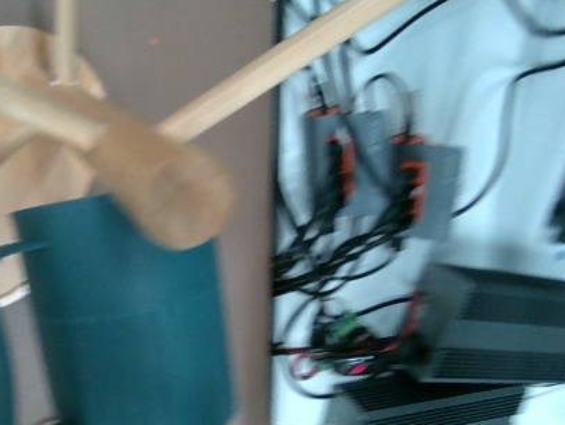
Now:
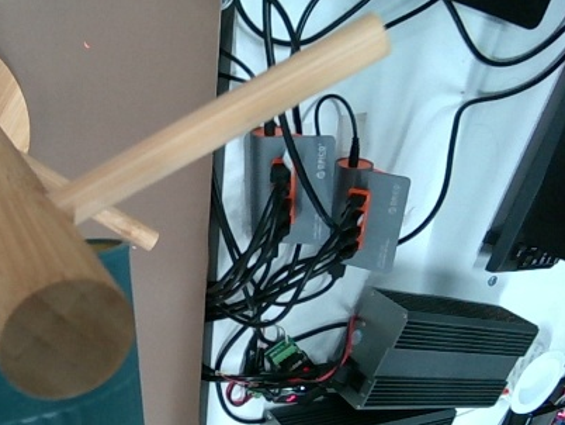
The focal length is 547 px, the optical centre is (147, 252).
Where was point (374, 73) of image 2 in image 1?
[424, 51]
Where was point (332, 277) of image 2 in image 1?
[392, 251]
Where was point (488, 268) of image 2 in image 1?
[555, 240]
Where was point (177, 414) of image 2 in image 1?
[246, 386]
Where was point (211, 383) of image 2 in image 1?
[277, 358]
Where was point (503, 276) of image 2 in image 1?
out of view
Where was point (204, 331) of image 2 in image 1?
[269, 306]
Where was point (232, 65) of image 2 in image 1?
hidden
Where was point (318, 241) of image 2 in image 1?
[376, 212]
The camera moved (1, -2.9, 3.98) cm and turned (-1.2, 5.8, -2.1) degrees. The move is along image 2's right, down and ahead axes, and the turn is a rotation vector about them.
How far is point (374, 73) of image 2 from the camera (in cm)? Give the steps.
In image 1: (424, 51)
Lens distortion: small
Without the rotation = (424, 51) rotated by (1.2, -5.8, 2.1) degrees = (366, 56)
Shift in y = 56 - 73 = -17 px
Pixels from centre = 56 - 252 = -196 px
Depth = (focal length × move down - pixels from centre × move ahead) / shift = (547 × (-2.9) - (-196) × 3.98) / (-17) = (-1586.3 - (-780.08)) / (-17) = -806.22 / (-17) = 47.4 cm
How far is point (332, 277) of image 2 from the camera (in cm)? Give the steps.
In image 1: (392, 251)
Lens distortion: small
Without the rotation = (392, 251) rotated by (1.2, -5.8, 2.1) degrees = (328, 247)
Shift in y = 247 - 277 = -30 px
Pixels from centre = 247 - 252 = -5 px
Depth = (focal length × move down - pixels from centre × move ahead) / shift = (547 × (-2.9) - (-5) × 3.98) / (-30) = (-1586.3 - (-19.9)) / (-30) = -1566.4 / (-30) = 52.2 cm
